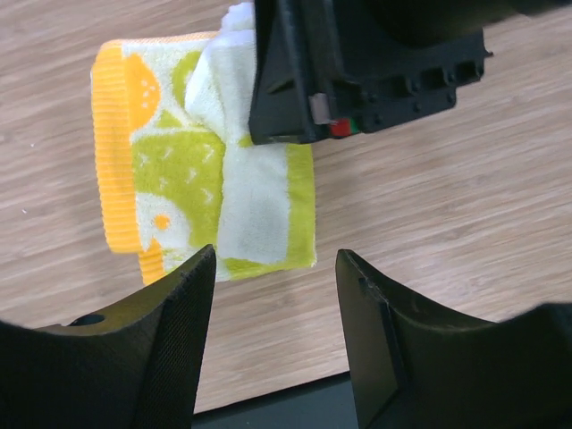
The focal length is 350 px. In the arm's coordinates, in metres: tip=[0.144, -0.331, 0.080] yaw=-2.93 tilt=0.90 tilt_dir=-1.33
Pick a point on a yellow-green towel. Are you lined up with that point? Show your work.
Yellow-green towel: at (180, 179)
Spot straight below the gripper: (282, 251)
Error right in the picture ≈ -0.058 m
Error up in the picture ≈ 0.041 m
Picture right, in the arm's axes = (cos(yaw), sin(yaw)) = (cos(-2.93), sin(-2.93)) = (-0.978, -0.210)
Picture up, in the arm's axes = (-sin(yaw), cos(yaw)) = (0.210, -0.978)
Move = error right · picture right + error up · picture up = -0.058 · (-0.978, -0.210) + 0.041 · (0.210, -0.978) = (0.065, -0.028) m
Target = tip + move = (0.144, -0.331) + (0.065, -0.028) = (0.209, -0.359) m
Distance to move = √(0.065² + (-0.028)²) = 0.071 m
Lined up (within 0.02 m)? 0.071 ≥ 0.02, so no
